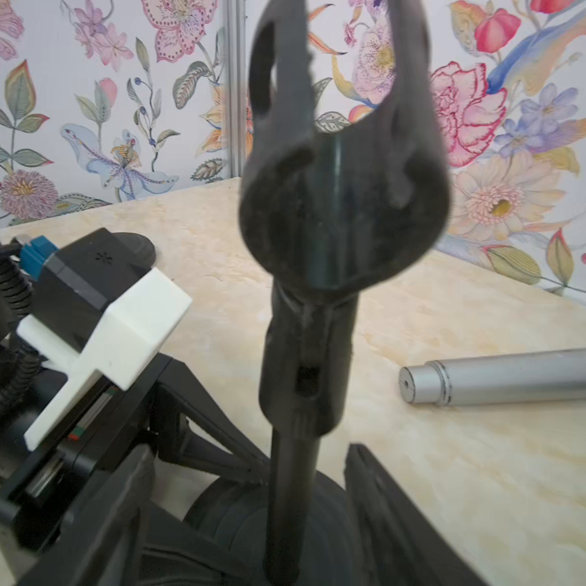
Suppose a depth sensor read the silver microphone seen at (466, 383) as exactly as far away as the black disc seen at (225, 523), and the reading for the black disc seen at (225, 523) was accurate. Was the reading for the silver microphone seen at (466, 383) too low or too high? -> too low
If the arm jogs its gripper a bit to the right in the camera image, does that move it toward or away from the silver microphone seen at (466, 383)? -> toward
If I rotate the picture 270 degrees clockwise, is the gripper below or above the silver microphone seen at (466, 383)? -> below
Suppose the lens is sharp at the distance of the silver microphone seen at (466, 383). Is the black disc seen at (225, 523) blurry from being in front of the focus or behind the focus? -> in front of the focus
